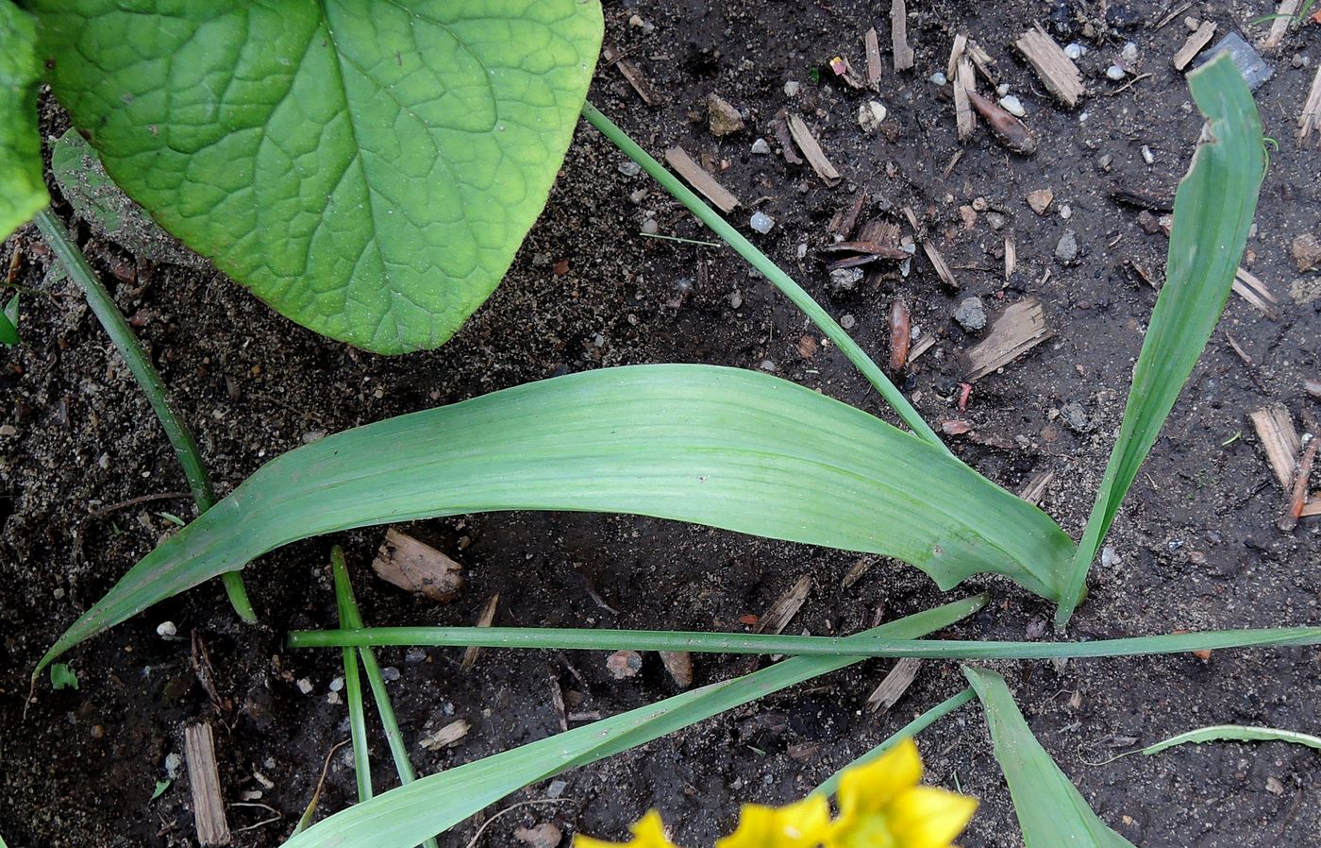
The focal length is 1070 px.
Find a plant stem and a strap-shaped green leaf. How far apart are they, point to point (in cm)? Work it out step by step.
Plant stem: pixel (145, 381), depth ≈ 24.6 cm
Strap-shaped green leaf: pixel (623, 468), depth ≈ 21.8 cm
Gap in the image plane ≈ 11.2 cm
Depth gap = 24.6 - 21.8 = 2.8 cm
Straight-line distance = √(gap in the image plane² + depth gap²) = √(11.2² + 2.8²) = 11.5 cm
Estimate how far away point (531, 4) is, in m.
0.203
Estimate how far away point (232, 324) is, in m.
0.278
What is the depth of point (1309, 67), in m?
0.282
